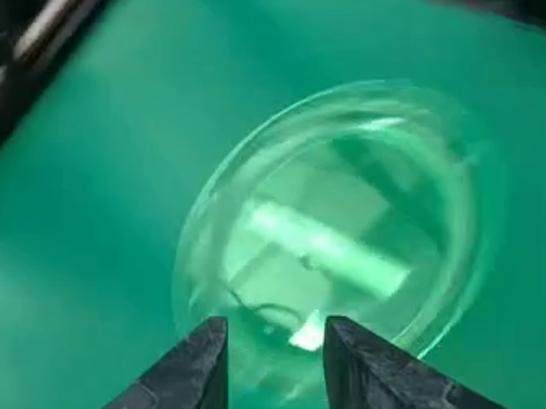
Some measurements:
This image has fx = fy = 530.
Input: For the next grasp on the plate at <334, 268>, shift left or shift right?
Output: right
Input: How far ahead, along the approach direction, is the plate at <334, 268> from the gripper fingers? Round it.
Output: about 13 cm
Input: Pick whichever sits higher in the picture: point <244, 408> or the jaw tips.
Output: the jaw tips
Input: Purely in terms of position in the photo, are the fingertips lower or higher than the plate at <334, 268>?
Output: lower
